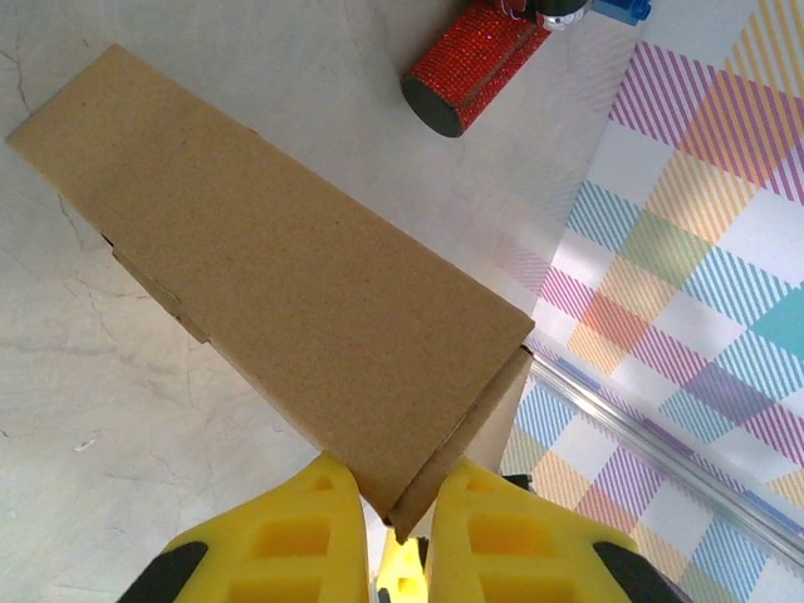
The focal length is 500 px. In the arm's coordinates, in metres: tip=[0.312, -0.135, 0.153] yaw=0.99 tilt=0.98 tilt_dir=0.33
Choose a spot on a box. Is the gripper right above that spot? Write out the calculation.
Box: pixel (277, 264)
Going straight down, the gripper lands at: (36, 174)
Error right in the image ≈ 0.016 m
Error up in the image ≈ 0.016 m (measured in the arm's xy plane; from this camera angle, the point appears below the landing spot)
Image right, in the arm's axes = (cos(yaw), sin(yaw)) = (cos(0.99), sin(0.99)) = (0.549, 0.836)
Image up, in the arm's axes = (-sin(yaw), cos(yaw)) = (-0.836, 0.549)
Move = error right × image right + error up × image up = 0.016 × (0.549, 0.836) + 0.016 × (-0.836, 0.549) = (-0.005, 0.022) m
Goal = tip + move = (0.312, -0.135) + (-0.005, 0.022) = (0.307, -0.113) m
Length of the move = √((-0.005)² + 0.022²) = 0.023 m
Lined up (within 0.02 m)? 0.023 ≥ 0.02, so no
